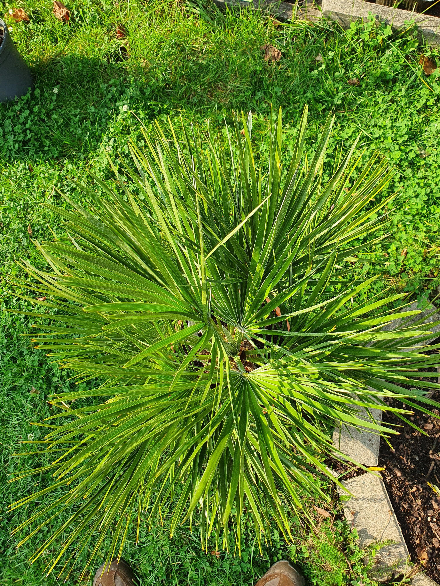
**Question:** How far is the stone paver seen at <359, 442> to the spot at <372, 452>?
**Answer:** 0.03m

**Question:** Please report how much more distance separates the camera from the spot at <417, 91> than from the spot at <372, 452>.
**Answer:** 0.21m

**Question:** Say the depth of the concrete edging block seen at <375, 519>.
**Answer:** 1.21m

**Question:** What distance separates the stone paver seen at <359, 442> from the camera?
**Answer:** 1.24m

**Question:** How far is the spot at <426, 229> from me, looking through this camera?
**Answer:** 1.37m

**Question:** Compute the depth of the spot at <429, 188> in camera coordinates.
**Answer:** 1.39m

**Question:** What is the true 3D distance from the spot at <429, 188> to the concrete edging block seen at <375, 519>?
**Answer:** 0.77m

